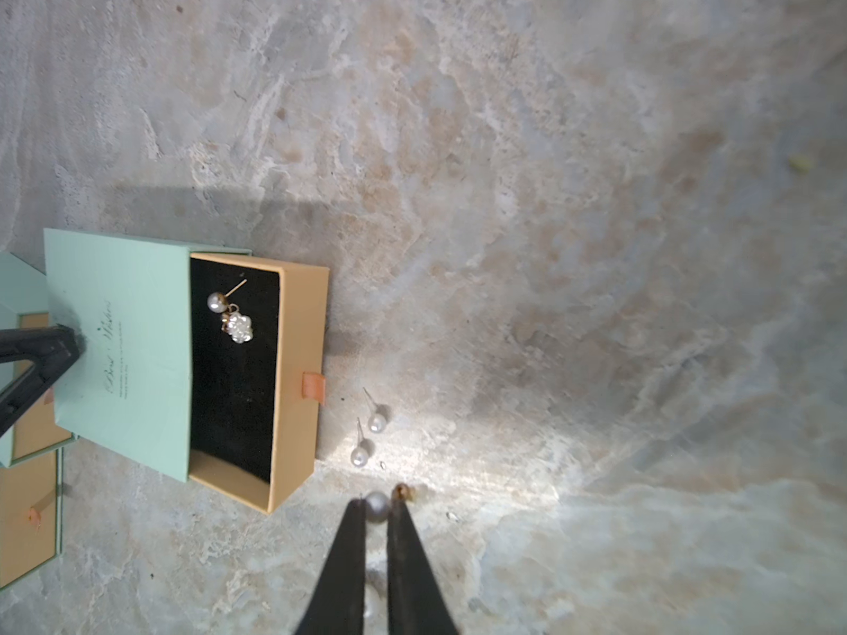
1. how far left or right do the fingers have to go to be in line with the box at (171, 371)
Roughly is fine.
87 millimeters left
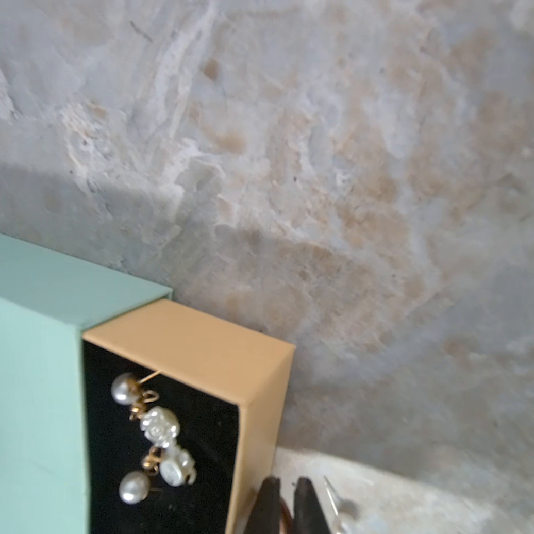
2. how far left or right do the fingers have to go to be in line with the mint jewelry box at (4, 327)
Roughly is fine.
74 millimeters left
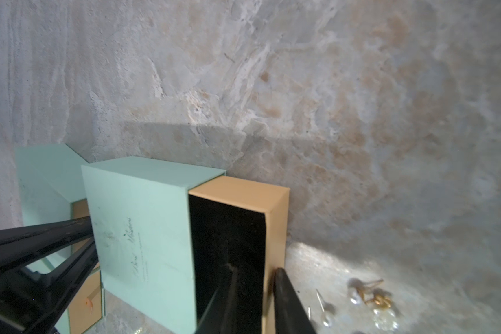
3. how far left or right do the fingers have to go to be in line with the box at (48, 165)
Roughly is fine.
186 millimeters left
